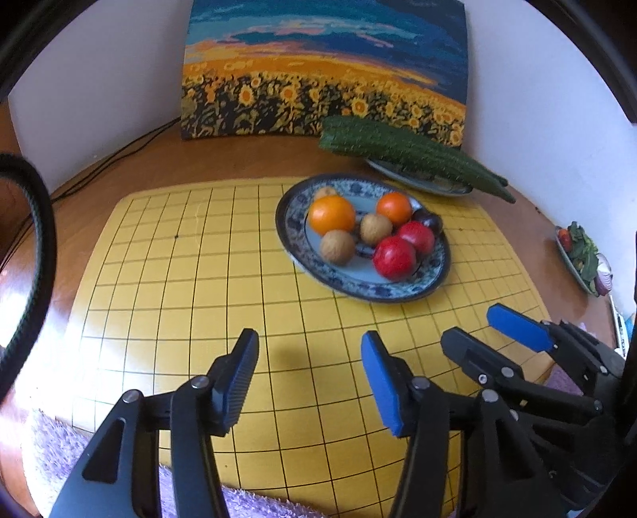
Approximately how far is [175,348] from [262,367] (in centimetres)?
5.6

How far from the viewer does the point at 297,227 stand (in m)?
0.19

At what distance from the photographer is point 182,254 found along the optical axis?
0.562 ft

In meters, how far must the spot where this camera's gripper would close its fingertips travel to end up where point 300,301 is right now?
0.03

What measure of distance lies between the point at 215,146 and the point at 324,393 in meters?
0.33

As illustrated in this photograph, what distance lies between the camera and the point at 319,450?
10.4 cm

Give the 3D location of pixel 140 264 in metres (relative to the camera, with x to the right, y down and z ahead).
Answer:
(-0.134, -0.005, 0.161)

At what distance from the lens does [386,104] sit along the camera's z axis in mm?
315

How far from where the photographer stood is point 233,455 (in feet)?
0.32

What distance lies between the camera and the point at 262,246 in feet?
0.60

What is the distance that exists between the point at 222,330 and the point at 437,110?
46.2cm

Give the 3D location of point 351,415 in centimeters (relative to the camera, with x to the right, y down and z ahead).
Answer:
(2.4, 8.0, 11.8)

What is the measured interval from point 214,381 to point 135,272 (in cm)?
13.5

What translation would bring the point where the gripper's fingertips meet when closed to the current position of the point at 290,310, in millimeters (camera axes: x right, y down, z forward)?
(-12, -10, 24)

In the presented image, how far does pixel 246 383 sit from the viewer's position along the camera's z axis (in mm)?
94

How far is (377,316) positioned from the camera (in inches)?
6.25

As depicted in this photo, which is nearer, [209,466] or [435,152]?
[209,466]

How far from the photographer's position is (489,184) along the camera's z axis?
24.1cm

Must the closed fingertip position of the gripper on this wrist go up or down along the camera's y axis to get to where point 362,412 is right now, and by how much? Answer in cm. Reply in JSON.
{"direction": "down", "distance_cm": 4.5}

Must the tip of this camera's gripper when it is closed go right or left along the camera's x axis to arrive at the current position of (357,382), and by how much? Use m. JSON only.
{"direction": "right", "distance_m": 0.028}

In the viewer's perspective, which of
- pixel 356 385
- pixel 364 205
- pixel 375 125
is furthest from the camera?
pixel 375 125

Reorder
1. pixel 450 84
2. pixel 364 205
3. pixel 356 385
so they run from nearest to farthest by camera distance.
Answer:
pixel 356 385, pixel 364 205, pixel 450 84

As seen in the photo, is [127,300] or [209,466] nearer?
[209,466]

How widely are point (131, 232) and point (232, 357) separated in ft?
0.56

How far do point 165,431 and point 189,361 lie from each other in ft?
0.15

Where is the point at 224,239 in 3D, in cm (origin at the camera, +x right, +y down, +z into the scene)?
(-6.7, -2.5, 18.5)

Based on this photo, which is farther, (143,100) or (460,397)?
(143,100)
